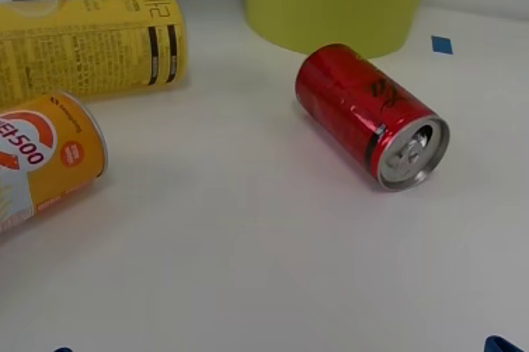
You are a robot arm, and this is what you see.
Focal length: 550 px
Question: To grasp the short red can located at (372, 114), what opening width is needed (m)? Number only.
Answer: 0.051

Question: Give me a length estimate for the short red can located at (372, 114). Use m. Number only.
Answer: 0.111

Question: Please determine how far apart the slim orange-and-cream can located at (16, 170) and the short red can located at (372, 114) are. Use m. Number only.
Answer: 0.194

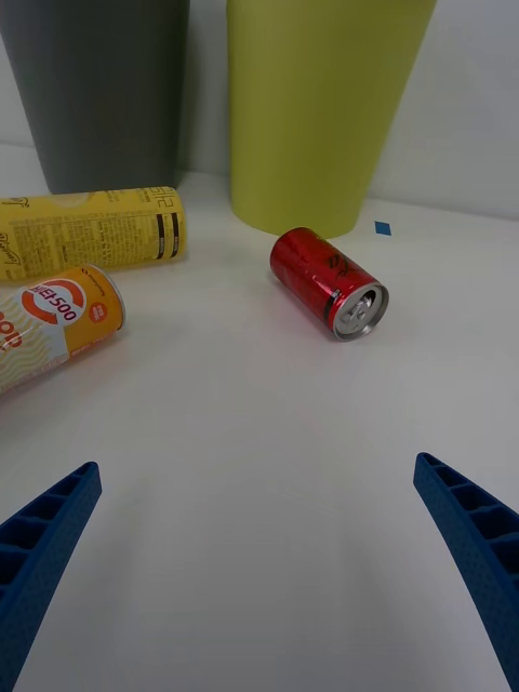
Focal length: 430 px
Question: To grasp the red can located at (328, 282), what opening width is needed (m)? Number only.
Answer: 0.050

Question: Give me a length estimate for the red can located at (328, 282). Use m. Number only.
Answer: 0.110

